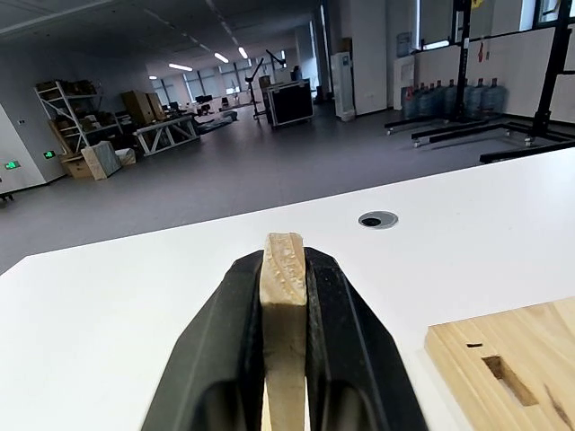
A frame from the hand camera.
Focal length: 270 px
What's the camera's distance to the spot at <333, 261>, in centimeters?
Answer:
about 8.0 centimeters
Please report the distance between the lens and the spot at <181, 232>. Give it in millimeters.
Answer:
about 517 millimeters
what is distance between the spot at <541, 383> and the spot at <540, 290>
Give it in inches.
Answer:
about 5.2 inches
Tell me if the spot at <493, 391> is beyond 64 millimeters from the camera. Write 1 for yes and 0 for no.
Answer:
1
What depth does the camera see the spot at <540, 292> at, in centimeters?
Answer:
about 24.9 centimeters
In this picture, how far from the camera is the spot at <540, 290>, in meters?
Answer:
about 0.250 meters
